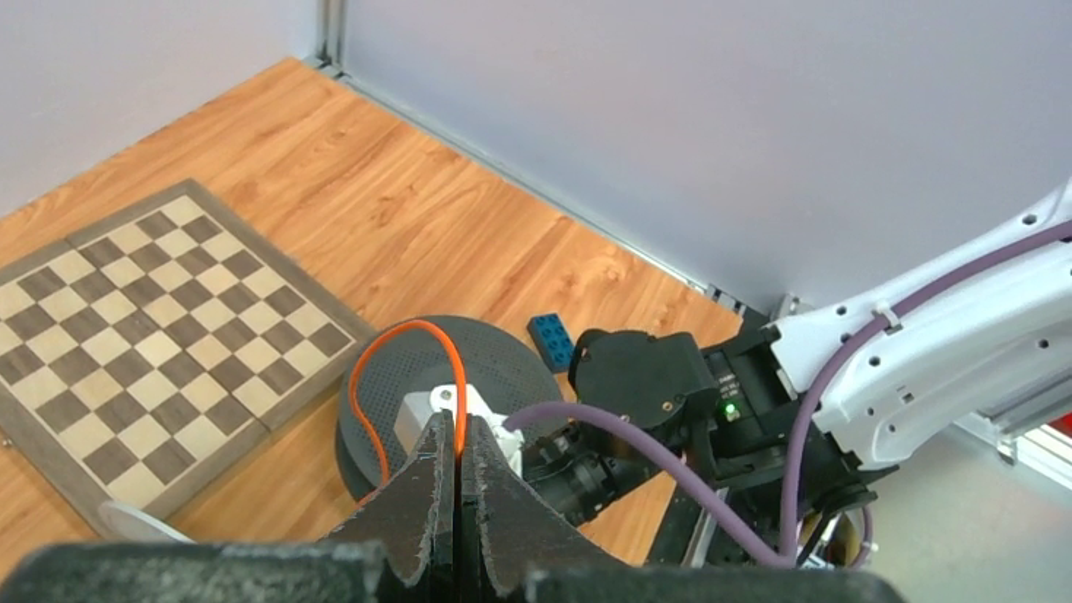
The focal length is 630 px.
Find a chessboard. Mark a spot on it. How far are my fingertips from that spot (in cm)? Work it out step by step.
Where the fingertips would meet: at (458, 425), depth ≈ 14.9 cm
Chessboard: at (145, 345), depth ≈ 55.3 cm
Ahead = object depth - fingertip depth = 55.3 - 14.9 = 40.4 cm
Right of the fingertips ≈ -27.9 cm
Down from the fingertips ≈ -2.3 cm
Distance = √(ahead² + right² + down²) = √(40.4² + (-27.9)² + (-2.3)²) = 49.2 cm
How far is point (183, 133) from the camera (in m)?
0.74
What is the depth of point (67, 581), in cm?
3.3
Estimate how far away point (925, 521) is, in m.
0.66
